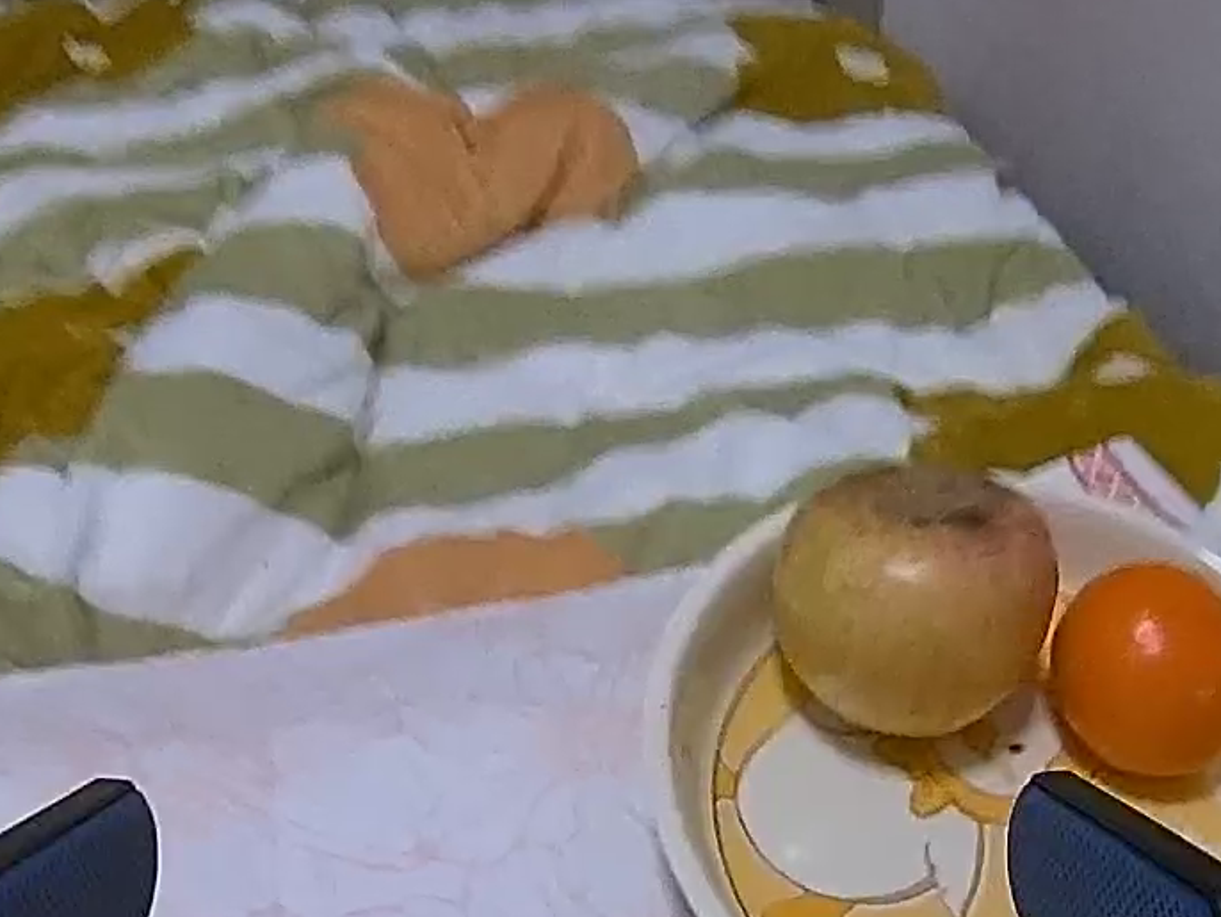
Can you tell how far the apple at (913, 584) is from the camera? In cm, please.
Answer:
approx. 30.8 centimeters
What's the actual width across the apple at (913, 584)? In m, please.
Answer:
approx. 0.068 meters
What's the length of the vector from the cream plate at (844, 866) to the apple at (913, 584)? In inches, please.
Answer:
approx. 2.8 inches
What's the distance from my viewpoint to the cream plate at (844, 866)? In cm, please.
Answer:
approx. 31.1 centimeters
